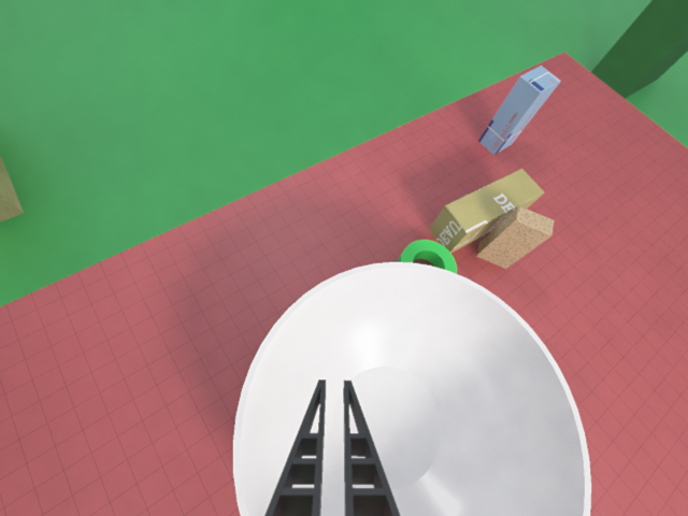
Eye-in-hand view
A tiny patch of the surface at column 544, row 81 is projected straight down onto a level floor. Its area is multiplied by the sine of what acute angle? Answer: 89 deg
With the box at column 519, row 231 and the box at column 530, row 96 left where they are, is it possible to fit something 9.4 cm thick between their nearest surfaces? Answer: Yes
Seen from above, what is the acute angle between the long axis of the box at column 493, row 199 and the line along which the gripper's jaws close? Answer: 31 deg
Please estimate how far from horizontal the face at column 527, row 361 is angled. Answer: 81 deg
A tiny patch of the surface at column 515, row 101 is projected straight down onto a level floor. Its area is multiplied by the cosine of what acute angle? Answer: 90 deg
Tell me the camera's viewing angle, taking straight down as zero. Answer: 26 deg
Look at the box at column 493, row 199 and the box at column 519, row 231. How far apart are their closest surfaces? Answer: 0.5 cm
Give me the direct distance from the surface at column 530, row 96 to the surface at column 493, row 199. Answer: 12.3 cm
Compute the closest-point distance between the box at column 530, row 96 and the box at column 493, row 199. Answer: 6.0 cm
